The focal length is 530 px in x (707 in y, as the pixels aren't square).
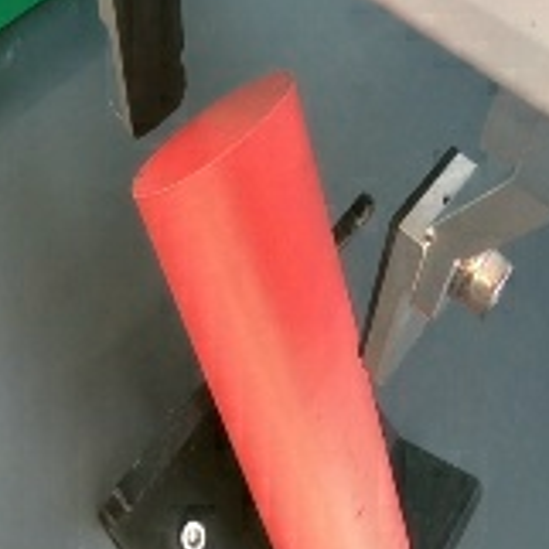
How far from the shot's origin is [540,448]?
29.5 cm

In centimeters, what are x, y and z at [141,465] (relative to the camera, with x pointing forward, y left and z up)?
(15.2, 3.9, -4.2)

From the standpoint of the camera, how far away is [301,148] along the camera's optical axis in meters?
0.145

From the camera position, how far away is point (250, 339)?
14.4cm

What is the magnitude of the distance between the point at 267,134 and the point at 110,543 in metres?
0.141

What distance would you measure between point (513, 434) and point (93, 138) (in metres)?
0.245

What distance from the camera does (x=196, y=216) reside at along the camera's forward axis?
0.129 metres

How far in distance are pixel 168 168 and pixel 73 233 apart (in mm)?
115

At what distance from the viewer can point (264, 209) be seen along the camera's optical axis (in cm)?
13.5

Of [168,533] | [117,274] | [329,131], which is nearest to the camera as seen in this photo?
[168,533]

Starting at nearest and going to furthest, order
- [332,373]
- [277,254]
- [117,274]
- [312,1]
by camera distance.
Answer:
[277,254]
[332,373]
[117,274]
[312,1]

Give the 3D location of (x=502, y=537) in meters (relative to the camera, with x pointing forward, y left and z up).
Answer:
(0.271, -0.115, -0.099)

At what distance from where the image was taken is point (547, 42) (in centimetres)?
7.1

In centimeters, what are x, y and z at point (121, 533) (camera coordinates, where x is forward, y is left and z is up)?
(19.8, 5.9, -7.5)

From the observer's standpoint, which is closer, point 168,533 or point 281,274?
point 281,274

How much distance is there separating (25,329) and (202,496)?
90 millimetres

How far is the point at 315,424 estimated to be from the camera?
16.0 centimetres

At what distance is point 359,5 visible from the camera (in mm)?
339

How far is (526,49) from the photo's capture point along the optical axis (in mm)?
72

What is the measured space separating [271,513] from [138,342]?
9.0cm

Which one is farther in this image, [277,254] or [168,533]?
[168,533]

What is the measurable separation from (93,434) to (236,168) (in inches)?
4.93
